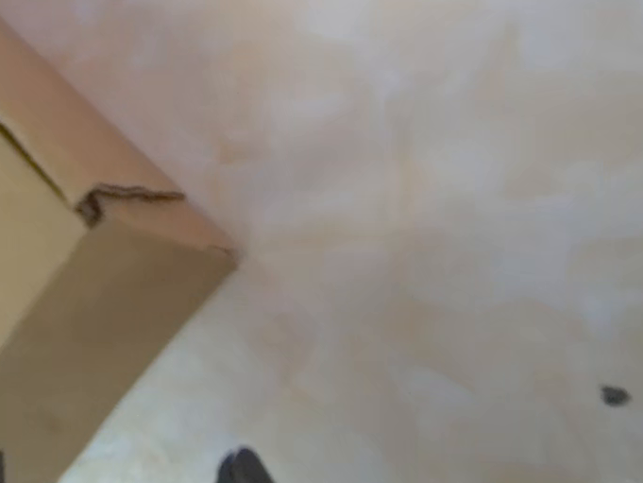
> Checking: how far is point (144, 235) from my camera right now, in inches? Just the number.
4.3
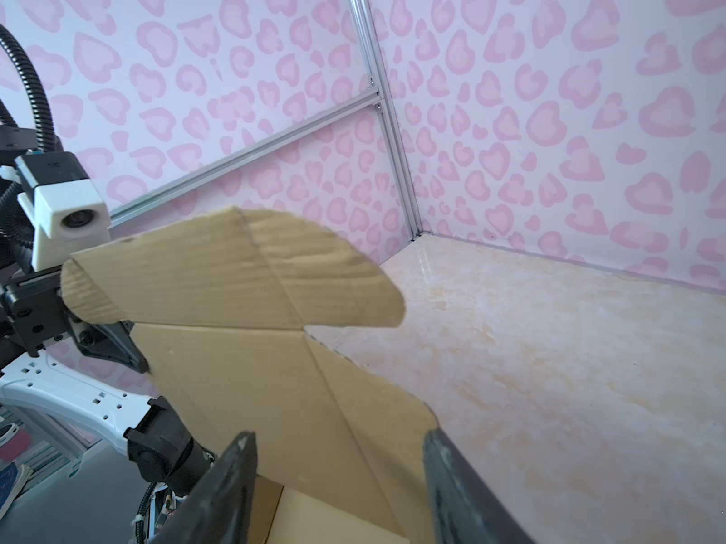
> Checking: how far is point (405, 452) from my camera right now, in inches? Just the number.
4.2
